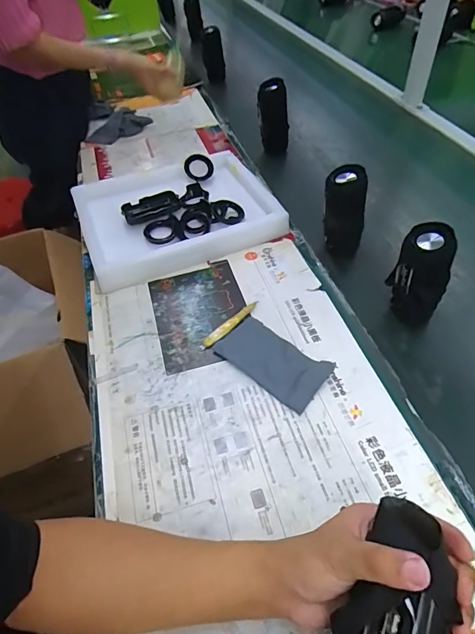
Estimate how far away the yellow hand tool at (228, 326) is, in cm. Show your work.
Opposite edges: (200, 349), (257, 303)
Real span across the view ≈ 11.1 cm
Apparent span = √((257 − 200)² + (349 − 303)²) = 73 px
Focal length ≈ 410 px
Depth = focal length × real span / apparent span = 410 × 11.1 / 73 = 62.3 cm
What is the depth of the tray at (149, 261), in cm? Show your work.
Opposite edges: (85, 246), (272, 195)
Real span across the view ≈ 37.6 cm
Apparent span = √((272 − 85)² + (246 − 195)²) = 194 px
Depth = focal length × real span / apparent span = 410 × 37.6 / 194 = 79.5 cm
